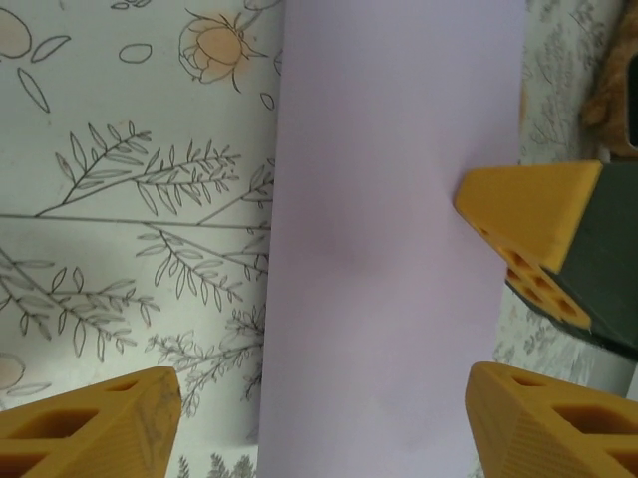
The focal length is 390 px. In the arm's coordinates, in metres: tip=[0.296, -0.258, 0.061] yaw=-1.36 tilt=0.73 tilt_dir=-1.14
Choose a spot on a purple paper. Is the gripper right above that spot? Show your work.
Purple paper: pixel (402, 89)
Spot straight below the gripper: (220, 312)
Error right in the image ~ 0.058 m
Error up in the image ~ 0.069 m
Image right, in the arm's axes = (cos(yaw), sin(yaw)) = (cos(-1.36), sin(-1.36)) = (0.209, -0.978)
Image up, in the arm's axes = (-sin(yaw), cos(yaw)) = (0.978, 0.209)
Move = error right * image right + error up * image up = 0.058 * (0.209, -0.978) + 0.069 * (0.978, 0.209) = (0.080, -0.042) m
Target = tip + move = (0.296, -0.258) + (0.080, -0.042) = (0.376, -0.300) m
Distance to move = sqrt(0.080**2 + (-0.042)**2) = 0.090 m
Lined up (within 0.02 m)? 0.090 >= 0.02, so no
